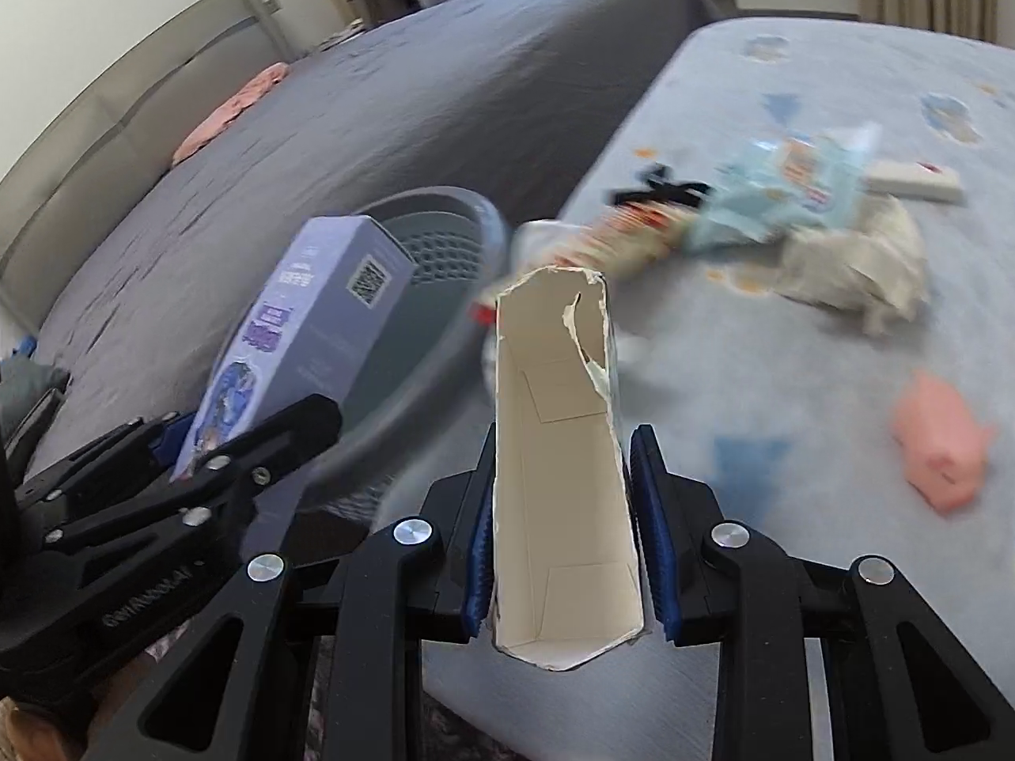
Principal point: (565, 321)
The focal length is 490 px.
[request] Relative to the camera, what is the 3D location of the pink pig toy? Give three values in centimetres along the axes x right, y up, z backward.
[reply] 13.0, -3.5, -13.3
